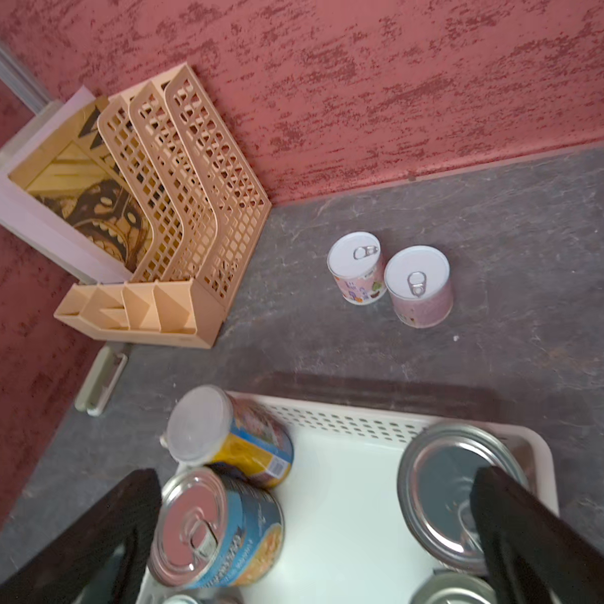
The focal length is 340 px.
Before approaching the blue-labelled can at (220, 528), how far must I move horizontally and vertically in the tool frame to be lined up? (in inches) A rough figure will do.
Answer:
left by 3 inches, down by 8 inches
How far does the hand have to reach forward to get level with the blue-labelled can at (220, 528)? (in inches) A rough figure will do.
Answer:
4 inches
